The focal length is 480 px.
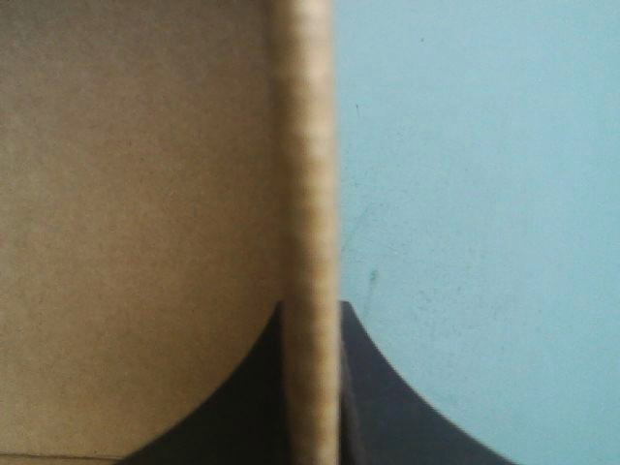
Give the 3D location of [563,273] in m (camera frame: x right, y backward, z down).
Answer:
(0.205, -0.388, 0.051)

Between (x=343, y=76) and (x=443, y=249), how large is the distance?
0.559ft

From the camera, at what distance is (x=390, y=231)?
15.31 inches

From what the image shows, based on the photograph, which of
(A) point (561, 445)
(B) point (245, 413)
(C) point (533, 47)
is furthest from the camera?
(C) point (533, 47)

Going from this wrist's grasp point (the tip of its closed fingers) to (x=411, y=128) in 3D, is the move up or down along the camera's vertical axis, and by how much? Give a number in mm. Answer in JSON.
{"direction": "up", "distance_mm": 102}

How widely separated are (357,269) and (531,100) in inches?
8.46

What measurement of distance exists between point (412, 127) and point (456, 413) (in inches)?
9.02

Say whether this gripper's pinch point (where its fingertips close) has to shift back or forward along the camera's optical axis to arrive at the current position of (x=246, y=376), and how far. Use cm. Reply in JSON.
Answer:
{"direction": "back", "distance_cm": 3.8}

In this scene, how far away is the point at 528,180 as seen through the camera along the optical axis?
0.404 metres

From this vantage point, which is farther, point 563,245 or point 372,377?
point 563,245

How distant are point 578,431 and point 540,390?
0.131ft

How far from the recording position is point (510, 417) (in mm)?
362

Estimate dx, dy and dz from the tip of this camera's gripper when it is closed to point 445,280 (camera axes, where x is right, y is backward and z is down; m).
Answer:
(0.107, -0.260, 0.024)

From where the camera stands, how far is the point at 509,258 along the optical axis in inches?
15.32

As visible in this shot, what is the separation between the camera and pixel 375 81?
41.7 centimetres

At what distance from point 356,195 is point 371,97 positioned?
0.291 ft

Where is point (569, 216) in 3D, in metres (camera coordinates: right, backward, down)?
(0.215, -0.399, 0.005)

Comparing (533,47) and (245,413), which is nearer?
(245,413)

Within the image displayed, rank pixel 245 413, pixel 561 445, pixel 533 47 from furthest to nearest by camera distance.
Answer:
1. pixel 533 47
2. pixel 561 445
3. pixel 245 413

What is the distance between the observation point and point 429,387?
0.364 meters

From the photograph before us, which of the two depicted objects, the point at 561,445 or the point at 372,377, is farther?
the point at 561,445

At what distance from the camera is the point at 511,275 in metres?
0.386

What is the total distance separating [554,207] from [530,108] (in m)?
0.090

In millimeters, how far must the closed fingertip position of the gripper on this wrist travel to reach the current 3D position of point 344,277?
259

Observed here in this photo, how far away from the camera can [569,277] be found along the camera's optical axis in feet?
1.273

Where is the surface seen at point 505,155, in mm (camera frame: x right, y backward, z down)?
(167, -408, -46)

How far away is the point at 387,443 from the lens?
0.064m
